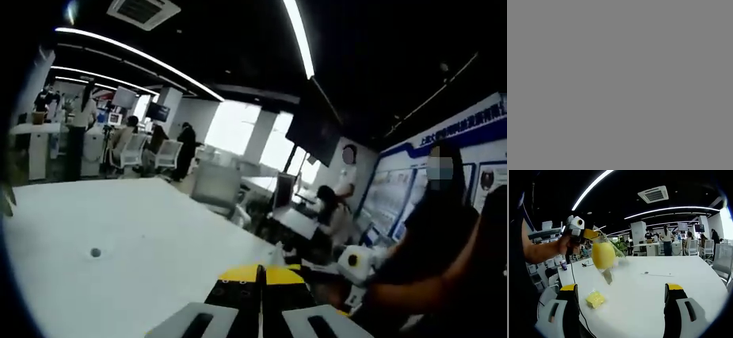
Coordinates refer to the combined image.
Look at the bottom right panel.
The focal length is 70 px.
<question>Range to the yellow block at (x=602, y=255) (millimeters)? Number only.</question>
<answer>184</answer>
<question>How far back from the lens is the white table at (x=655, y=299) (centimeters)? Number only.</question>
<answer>28.4</answer>
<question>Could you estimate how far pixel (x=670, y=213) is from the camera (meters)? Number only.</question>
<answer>3.586</answer>
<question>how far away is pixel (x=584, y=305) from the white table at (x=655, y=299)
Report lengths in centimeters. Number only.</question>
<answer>38.2</answer>
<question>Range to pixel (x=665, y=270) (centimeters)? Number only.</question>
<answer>56.5</answer>
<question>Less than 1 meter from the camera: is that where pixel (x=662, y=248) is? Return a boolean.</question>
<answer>false</answer>
